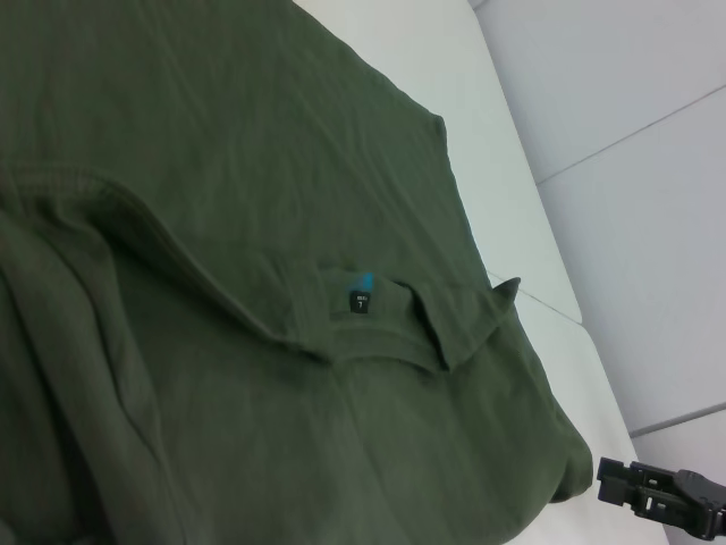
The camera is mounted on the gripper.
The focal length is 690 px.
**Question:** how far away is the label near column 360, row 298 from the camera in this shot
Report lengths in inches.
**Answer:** Maybe 17.4 in.

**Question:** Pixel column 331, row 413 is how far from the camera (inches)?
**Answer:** Its depth is about 14.5 in.

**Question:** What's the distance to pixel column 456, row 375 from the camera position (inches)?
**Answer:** 20.2 in or so.

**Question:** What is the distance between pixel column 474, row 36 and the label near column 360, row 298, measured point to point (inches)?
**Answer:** Roughly 29.2 in in a straight line.

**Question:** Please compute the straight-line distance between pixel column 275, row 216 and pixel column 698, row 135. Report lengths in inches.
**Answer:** Approximately 27.9 in.

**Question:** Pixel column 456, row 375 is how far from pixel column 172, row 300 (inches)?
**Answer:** The distance is about 10.4 in.

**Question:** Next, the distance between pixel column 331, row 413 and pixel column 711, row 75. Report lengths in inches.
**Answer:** Just about 31.0 in.

